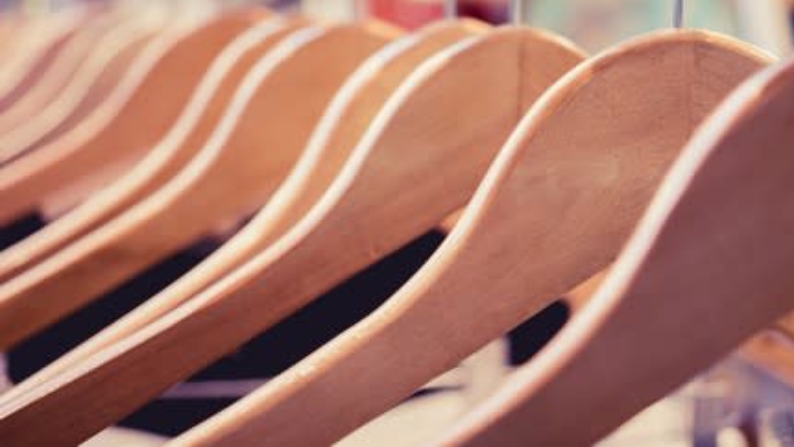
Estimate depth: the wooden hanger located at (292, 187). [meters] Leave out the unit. 0.568
